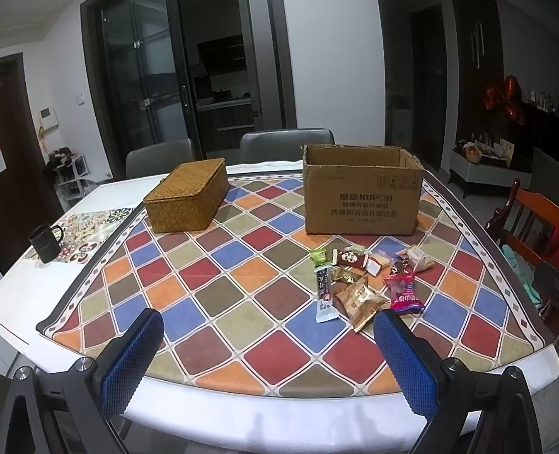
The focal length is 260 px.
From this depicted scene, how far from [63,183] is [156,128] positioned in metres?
1.03

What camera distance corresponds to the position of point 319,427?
21.8 cm

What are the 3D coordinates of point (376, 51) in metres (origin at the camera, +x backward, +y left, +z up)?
(-1.236, -0.618, 1.107)

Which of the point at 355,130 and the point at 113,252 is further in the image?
the point at 355,130

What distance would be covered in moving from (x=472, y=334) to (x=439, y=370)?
34.7 cm

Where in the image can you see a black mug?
(46,242)

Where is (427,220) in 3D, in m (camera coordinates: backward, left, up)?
(-0.539, -0.357, 0.019)

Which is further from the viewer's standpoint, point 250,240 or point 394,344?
point 250,240

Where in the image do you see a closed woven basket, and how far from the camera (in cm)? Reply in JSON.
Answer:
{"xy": [187, 195], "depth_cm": 54.1}

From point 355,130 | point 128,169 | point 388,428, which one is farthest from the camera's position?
point 355,130

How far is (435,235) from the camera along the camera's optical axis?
49.2 centimetres

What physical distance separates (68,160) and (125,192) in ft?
4.53

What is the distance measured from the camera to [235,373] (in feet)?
0.94

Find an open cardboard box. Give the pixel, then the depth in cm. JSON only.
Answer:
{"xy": [361, 191], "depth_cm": 45.7}

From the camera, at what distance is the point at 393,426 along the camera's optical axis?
20.2 cm

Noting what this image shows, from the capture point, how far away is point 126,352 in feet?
0.23

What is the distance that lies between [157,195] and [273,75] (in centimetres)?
134.7

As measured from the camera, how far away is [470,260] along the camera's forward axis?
1.339 feet

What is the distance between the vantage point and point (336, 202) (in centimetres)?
47.7

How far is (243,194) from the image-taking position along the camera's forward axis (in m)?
0.73
